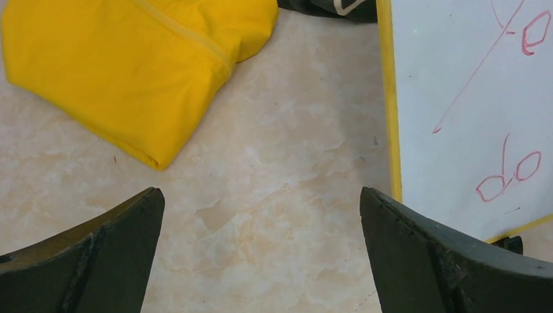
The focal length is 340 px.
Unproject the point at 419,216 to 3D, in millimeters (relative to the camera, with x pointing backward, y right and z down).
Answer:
(-111, 46, 19)

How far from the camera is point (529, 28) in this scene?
0.687ft

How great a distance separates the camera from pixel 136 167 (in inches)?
14.66

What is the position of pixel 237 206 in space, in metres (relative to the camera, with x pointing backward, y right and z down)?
(-0.353, -0.041, 0.052)

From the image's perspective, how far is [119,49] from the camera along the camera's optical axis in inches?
14.67

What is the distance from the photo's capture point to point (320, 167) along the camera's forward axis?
1.201 feet

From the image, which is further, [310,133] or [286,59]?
[286,59]

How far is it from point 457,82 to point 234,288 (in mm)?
253

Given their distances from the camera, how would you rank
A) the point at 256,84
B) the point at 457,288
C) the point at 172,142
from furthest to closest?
1. the point at 256,84
2. the point at 172,142
3. the point at 457,288

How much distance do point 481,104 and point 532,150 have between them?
74 millimetres

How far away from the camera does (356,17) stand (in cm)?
42.0

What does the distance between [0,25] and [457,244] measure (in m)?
0.489

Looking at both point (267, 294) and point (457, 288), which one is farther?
point (267, 294)

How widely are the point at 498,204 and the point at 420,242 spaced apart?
0.781 ft

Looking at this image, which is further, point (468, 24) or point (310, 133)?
point (310, 133)

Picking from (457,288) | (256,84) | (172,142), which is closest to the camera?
(457,288)

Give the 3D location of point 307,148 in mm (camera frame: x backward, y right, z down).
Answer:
(-374, 33, -9)

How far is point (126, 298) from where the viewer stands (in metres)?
0.107

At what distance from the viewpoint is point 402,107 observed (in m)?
0.213

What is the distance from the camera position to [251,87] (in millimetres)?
406

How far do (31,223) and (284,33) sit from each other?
1.200 ft

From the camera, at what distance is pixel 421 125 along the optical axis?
0.735ft

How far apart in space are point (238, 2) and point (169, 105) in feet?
0.493
